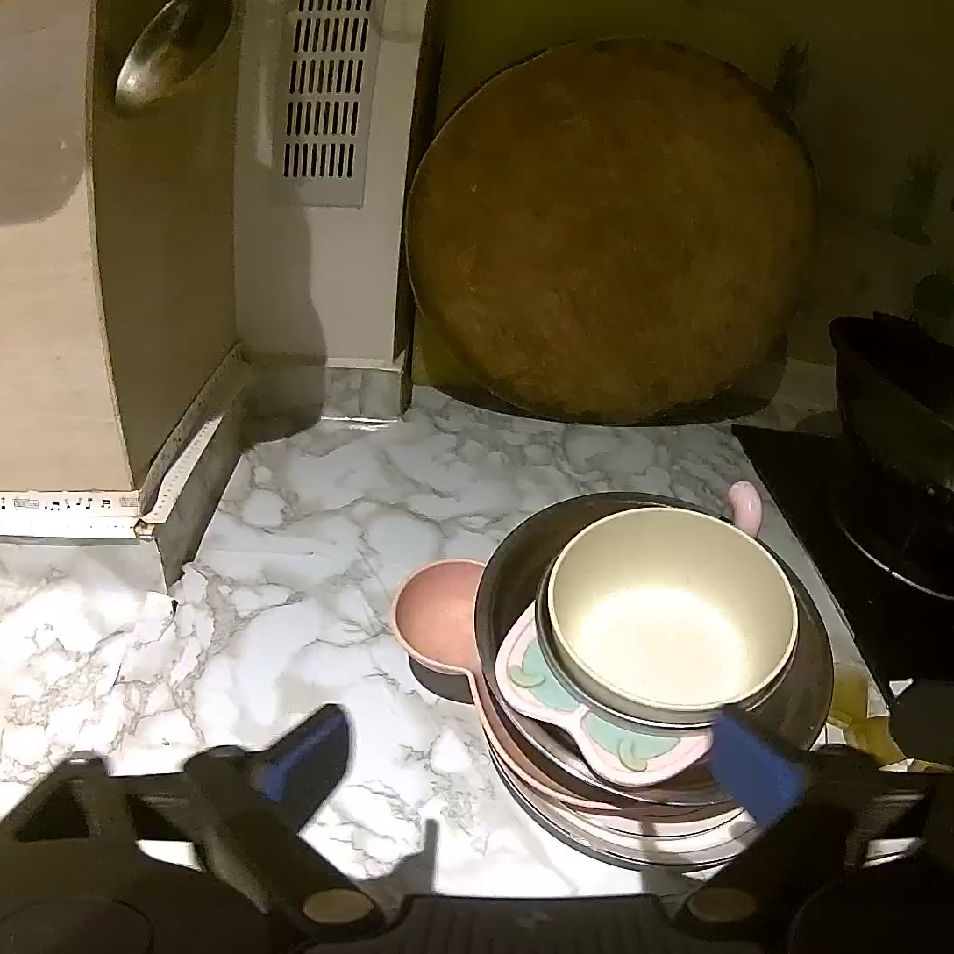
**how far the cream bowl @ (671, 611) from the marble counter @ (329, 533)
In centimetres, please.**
27.1 centimetres

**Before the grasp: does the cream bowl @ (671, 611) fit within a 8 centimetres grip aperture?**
no

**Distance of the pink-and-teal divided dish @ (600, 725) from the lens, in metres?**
0.270 metres

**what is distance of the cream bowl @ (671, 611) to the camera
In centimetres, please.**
32.6 centimetres

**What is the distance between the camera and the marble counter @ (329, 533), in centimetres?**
47.7 centimetres

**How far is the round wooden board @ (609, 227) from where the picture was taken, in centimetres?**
51.4 centimetres

